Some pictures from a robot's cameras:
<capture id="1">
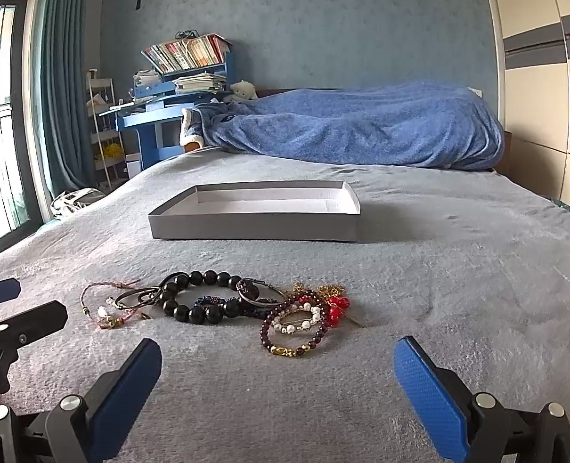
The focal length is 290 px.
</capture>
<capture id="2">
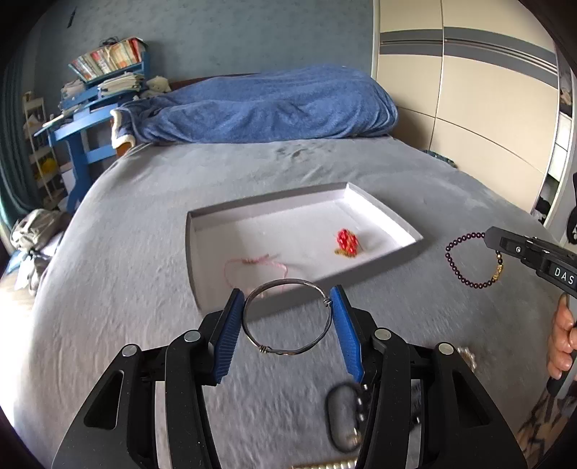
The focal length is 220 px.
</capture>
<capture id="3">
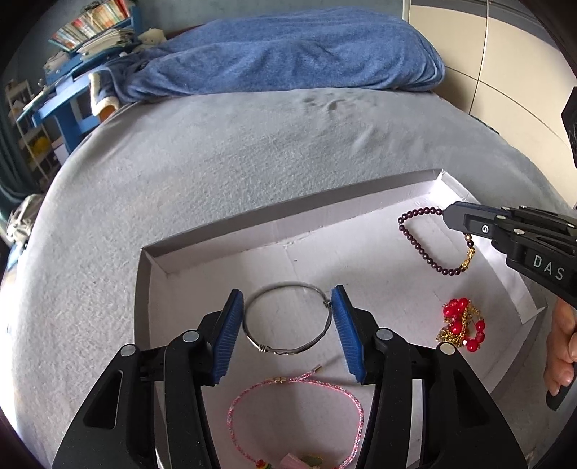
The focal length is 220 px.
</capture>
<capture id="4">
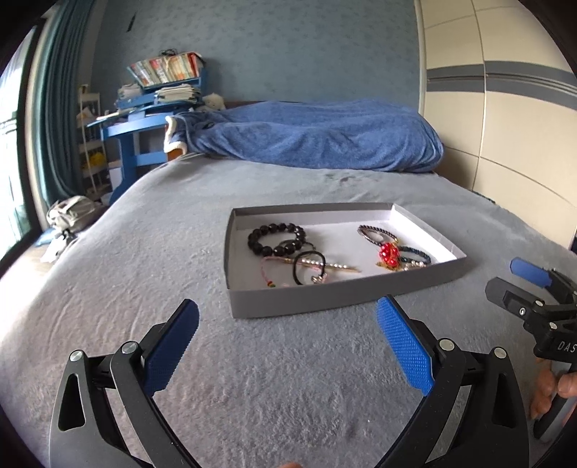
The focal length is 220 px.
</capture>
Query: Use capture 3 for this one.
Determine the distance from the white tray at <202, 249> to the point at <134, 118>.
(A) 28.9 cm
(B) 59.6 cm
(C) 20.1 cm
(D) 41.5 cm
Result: B
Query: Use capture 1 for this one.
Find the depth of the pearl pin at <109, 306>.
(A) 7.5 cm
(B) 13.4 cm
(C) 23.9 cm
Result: C
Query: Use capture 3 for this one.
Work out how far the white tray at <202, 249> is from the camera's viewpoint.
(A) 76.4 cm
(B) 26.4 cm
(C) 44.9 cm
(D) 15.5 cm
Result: D
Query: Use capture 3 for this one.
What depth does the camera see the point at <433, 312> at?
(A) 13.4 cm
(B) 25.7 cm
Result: A
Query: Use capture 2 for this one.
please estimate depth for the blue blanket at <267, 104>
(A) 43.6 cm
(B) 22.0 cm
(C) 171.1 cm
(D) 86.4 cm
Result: D
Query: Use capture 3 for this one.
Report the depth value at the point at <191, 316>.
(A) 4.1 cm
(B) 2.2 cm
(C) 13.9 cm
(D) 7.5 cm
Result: C
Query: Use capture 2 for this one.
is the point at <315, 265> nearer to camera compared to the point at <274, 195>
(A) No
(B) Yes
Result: B
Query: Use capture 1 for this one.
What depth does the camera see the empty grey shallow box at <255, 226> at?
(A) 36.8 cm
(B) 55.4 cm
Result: A
